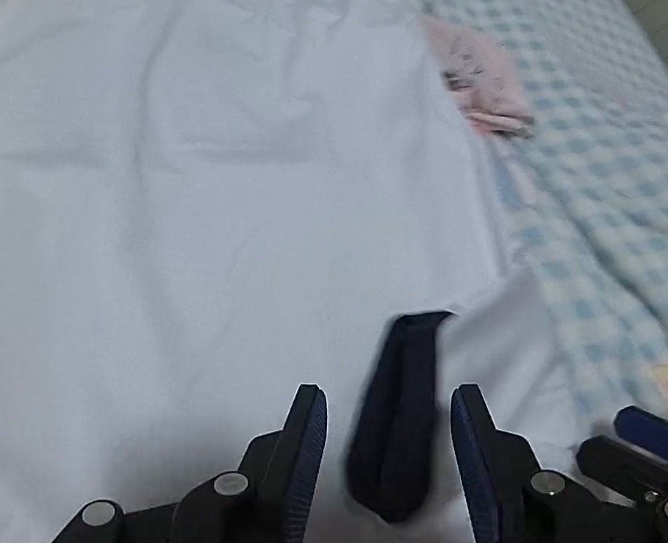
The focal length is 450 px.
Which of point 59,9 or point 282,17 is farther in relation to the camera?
point 282,17

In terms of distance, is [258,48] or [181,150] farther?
[258,48]

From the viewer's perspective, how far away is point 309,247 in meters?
0.18

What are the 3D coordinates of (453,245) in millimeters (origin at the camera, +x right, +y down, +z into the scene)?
(56, -12, 208)

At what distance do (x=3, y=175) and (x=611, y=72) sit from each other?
24.16 inches

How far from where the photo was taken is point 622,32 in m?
0.51

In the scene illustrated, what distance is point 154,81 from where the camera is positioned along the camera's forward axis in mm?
195

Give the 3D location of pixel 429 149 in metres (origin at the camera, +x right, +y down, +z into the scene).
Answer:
(0.050, -0.065, 0.230)

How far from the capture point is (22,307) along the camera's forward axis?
0.12 m

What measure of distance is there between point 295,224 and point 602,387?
0.20 m

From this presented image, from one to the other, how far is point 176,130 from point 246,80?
5.7 cm

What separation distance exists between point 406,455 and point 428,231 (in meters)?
0.10

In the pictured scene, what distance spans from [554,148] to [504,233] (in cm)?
19.5

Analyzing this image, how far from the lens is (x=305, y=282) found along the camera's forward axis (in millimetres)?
177

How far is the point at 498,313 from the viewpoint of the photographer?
7.63 inches

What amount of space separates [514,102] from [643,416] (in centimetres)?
28.8

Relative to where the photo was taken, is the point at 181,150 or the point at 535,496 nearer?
the point at 535,496

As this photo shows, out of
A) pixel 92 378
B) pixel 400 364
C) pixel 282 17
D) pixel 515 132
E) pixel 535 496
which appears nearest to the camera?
pixel 535 496

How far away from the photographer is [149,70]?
196 millimetres

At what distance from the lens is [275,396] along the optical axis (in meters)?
0.15

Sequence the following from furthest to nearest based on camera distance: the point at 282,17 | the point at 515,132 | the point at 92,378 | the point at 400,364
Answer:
the point at 515,132
the point at 282,17
the point at 400,364
the point at 92,378

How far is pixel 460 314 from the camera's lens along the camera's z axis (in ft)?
0.62

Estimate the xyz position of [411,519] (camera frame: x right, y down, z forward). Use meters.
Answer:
(0.027, 0.092, 0.148)
